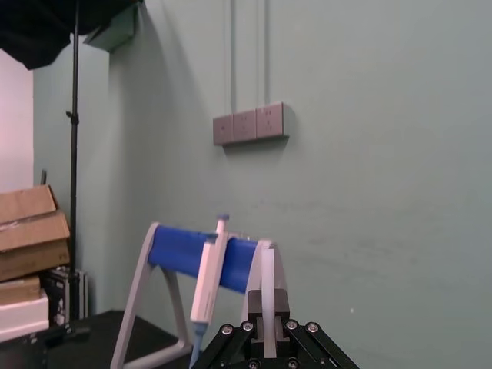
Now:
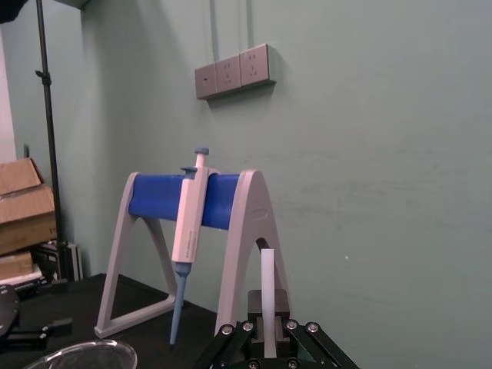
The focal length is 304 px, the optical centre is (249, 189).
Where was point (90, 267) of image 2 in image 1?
[95, 294]
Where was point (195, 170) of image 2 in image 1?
[216, 235]
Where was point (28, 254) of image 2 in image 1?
[37, 279]
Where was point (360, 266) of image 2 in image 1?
[365, 320]
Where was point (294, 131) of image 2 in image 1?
[305, 183]
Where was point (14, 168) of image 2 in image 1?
[33, 194]
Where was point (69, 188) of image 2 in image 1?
[82, 216]
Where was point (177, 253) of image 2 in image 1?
[196, 312]
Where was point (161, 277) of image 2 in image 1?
[166, 312]
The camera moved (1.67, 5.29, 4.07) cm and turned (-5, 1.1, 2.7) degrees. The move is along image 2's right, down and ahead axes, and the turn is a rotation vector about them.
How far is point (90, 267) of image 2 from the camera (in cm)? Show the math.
In image 1: (95, 294)
Lens distortion: small
With the camera's turn undone = (95, 294) rotated by (5, -1.1, -2.7) degrees = (96, 273)
Disparity in x = 96 - 90 = 6 px, too small to triangulate
Depth ≈ 155.5 cm
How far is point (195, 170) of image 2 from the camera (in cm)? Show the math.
In image 1: (216, 235)
Lens distortion: small
With the camera's turn undone = (216, 235) rotated by (5, -1.1, -2.7) degrees = (212, 210)
Disparity in y = 210 - 170 = 40 px
Pixels from centre = 210 - 189 = 21 px
Depth = (focal length · move down - pixels from centre · move ahead) / disparity = (304 · 5.29 - 21 · 4.07) / 40 = (1608.16 - 85.47) / 40 = 1522.69 / 40 = 38.1 cm
